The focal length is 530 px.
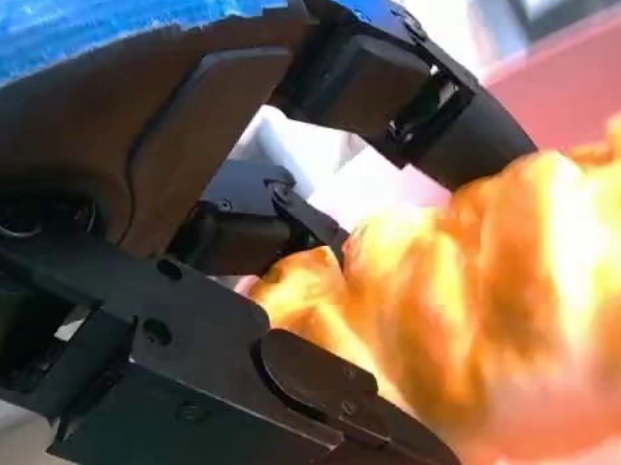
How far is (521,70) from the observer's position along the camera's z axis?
197 mm

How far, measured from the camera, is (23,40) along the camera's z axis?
0.05 m

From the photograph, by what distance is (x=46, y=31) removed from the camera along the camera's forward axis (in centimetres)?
5.3

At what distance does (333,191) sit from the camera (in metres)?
0.20

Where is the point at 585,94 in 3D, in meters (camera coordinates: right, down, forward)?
(0.096, -0.048, 0.192)

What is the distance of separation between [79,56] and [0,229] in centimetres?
2.1

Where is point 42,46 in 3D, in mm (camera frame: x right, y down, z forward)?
(-27, -19, 52)

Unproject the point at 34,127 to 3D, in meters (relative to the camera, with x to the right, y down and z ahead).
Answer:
(-0.029, -0.011, 0.054)

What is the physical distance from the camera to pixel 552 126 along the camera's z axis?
0.20 m

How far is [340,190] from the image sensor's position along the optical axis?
20.3 cm

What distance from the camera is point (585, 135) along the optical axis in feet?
0.64

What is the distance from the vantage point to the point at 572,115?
7.73 inches

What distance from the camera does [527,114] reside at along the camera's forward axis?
202 mm
